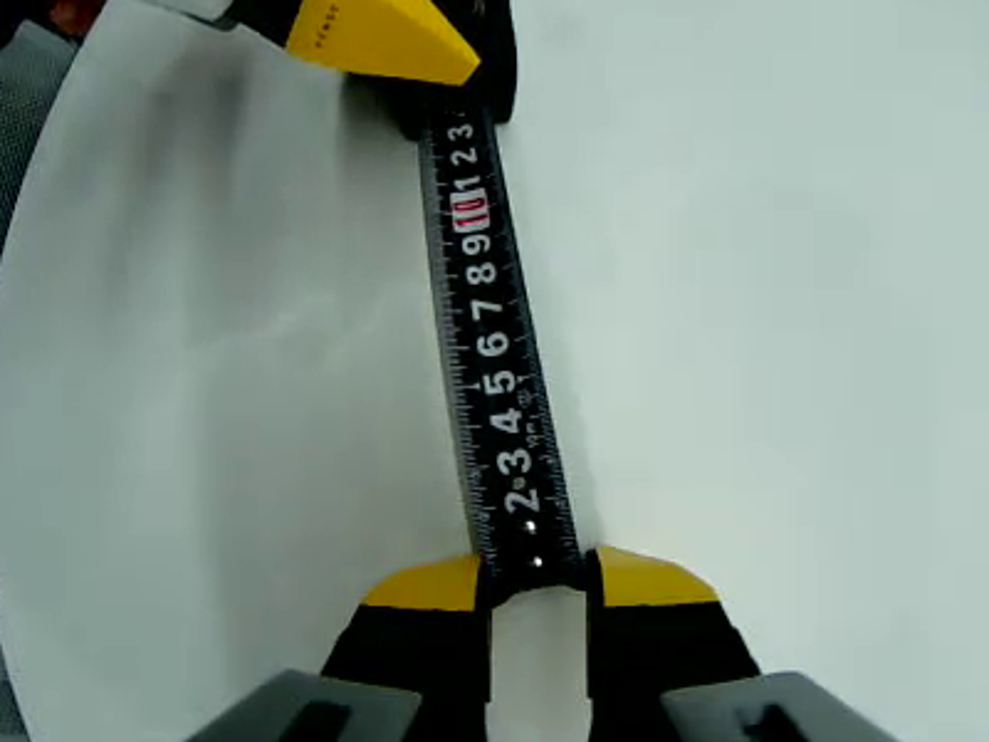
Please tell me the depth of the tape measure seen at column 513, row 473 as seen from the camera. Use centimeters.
11.5 centimeters.
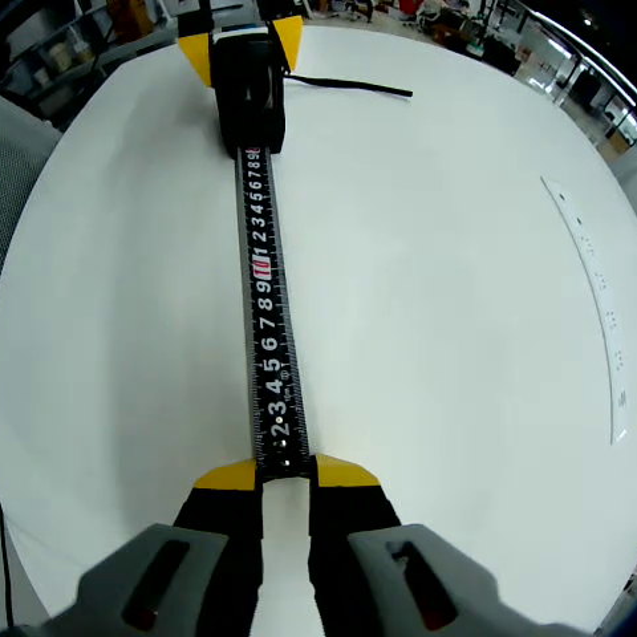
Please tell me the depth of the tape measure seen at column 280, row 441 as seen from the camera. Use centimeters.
11.5 centimeters.
